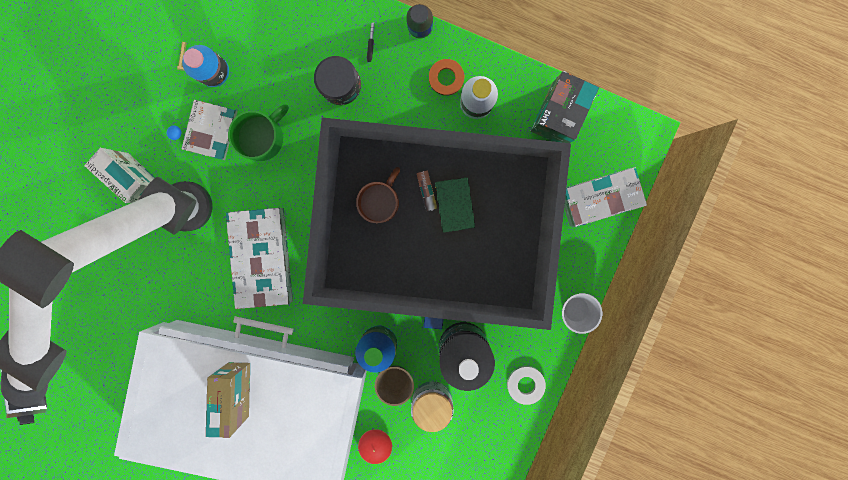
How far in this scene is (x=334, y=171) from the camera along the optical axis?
6.518ft

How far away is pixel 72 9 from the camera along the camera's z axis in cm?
203.2

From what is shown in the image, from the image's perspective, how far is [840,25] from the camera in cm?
276.3

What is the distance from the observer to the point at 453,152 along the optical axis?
79.89 inches

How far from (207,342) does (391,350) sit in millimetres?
307

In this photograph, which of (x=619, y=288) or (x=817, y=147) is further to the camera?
(x=817, y=147)

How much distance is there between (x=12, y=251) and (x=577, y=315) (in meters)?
1.029

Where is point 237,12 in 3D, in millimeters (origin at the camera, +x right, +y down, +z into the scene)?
(-333, -406, 2030)

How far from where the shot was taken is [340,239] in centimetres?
203.5

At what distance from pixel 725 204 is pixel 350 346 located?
117.0 cm

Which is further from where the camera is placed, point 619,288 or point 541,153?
point 619,288

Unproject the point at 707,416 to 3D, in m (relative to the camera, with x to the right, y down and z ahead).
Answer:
(0.696, 0.433, 2.788)

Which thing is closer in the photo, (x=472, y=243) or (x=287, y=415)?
(x=287, y=415)

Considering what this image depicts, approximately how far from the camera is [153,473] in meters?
2.051

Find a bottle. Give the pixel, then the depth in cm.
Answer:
[478, 97], 180.8 cm

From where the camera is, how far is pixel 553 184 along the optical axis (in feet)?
6.186

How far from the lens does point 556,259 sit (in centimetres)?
181.5

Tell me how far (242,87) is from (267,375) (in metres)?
0.525
